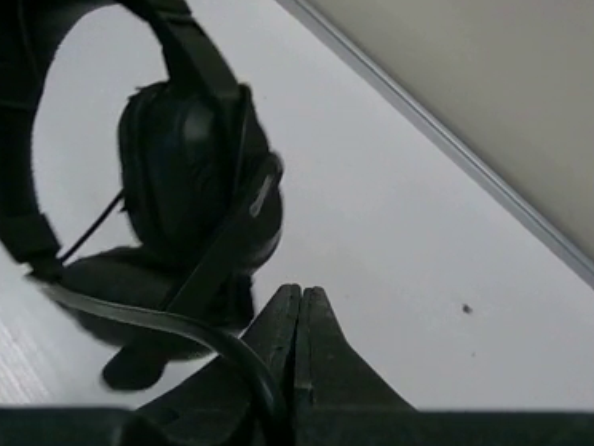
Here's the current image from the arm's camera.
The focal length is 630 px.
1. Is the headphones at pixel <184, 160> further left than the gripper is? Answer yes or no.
Yes
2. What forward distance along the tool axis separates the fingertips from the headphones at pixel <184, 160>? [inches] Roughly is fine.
4 inches
